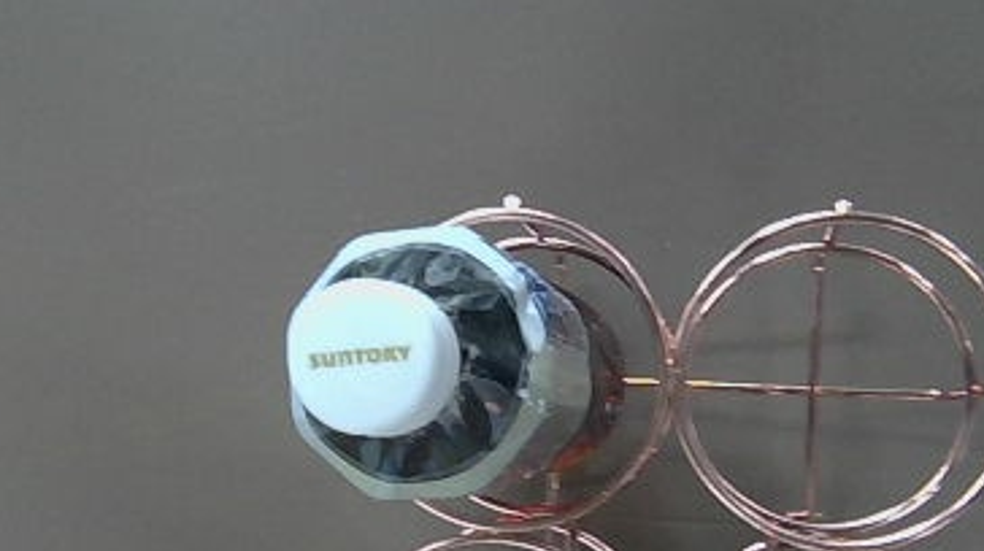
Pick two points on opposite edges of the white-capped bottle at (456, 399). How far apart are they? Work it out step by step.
True size: about 5.9 cm
Edges: (438, 228), (467, 492)
Size in the image = sqrt((467 - 438)^2 + (492 - 228)^2) = 266 px
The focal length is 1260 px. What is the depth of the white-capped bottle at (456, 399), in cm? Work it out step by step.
Distance = focal length * true size / size in the image = 1260 * 5.9 / 266 = 27.9 cm
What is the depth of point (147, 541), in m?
0.45
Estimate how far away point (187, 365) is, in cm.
44.9
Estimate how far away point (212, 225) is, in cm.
44.8
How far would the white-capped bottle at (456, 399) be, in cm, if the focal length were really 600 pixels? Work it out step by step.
Distance = focal length * true size / size in the image = 600 * 5.9 / 266 = 13.3 cm
